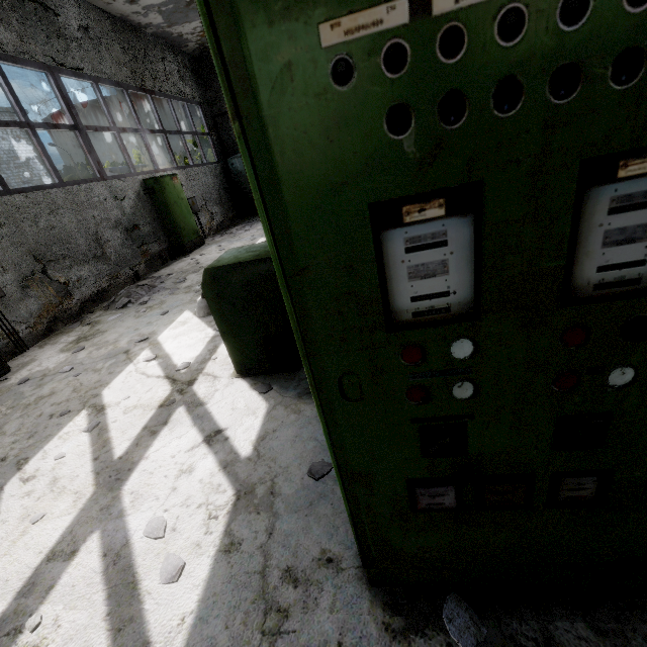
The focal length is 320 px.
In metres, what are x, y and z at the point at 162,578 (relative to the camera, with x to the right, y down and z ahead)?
(-0.99, 1.57, 1.99)

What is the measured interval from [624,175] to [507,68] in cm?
35

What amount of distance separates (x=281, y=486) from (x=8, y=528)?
2264mm

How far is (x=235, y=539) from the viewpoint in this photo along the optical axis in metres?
2.13

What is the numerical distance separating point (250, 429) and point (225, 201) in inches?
584

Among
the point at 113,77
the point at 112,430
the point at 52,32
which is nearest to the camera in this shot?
the point at 112,430

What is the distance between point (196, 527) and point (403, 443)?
189 centimetres

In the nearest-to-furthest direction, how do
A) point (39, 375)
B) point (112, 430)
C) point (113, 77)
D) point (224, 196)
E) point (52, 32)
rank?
1. point (112, 430)
2. point (39, 375)
3. point (52, 32)
4. point (113, 77)
5. point (224, 196)

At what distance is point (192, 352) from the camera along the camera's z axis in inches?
181

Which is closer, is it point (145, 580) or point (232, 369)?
point (145, 580)

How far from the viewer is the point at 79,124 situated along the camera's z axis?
8.01m

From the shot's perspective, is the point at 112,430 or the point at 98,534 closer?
the point at 98,534

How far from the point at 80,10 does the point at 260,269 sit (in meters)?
11.0

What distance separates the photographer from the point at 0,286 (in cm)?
584

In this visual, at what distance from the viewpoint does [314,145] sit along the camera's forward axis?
0.73 m

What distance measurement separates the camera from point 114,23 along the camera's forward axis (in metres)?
9.68

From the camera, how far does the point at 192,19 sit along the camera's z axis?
11.1 m

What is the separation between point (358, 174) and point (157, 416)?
356 centimetres

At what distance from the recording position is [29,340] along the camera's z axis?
6195 millimetres

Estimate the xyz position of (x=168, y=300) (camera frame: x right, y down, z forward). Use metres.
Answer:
(-3.33, -0.49, 6.95)

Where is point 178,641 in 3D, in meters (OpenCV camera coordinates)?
(-0.77, 1.69, 1.72)

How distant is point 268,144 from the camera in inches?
29.1
